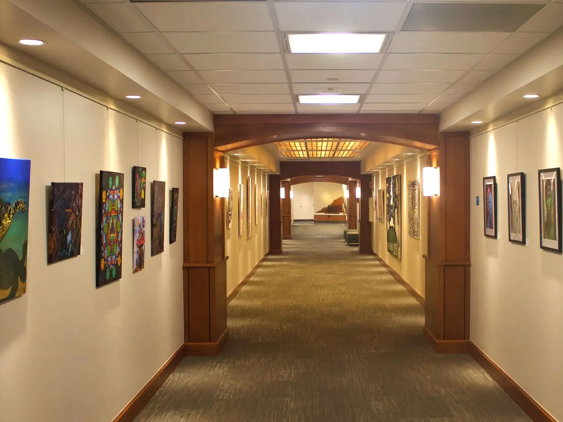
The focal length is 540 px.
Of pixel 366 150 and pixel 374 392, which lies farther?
pixel 366 150

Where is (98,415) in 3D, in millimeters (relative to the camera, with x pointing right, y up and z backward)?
(-1388, -1563, -4258)

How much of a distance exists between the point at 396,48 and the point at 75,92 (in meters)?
2.27

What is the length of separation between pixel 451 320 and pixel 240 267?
582 centimetres

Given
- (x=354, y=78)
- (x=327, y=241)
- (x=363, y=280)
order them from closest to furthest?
(x=354, y=78) < (x=363, y=280) < (x=327, y=241)

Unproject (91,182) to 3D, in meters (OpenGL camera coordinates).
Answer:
(-1.40, 0.21, -4.12)

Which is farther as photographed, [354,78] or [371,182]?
[371,182]

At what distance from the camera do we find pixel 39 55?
3241 millimetres

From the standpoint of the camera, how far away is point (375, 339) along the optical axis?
24.4ft

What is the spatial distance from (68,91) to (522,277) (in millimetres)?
4180

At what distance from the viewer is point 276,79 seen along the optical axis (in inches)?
192

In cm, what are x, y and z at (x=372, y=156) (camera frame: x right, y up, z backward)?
(243, 145, -1413)

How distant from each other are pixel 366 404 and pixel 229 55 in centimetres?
345

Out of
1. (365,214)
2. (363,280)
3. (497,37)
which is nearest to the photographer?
(497,37)

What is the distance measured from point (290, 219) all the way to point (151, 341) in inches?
789

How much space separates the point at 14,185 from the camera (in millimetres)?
3002

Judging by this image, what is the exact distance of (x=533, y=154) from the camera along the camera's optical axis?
15.3 feet

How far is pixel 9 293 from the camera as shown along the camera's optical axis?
2998 mm

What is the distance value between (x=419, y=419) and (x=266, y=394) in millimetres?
1581

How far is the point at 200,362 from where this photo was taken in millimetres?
6599

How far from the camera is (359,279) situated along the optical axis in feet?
41.4

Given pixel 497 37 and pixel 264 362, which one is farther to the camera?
pixel 264 362

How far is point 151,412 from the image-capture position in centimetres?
513
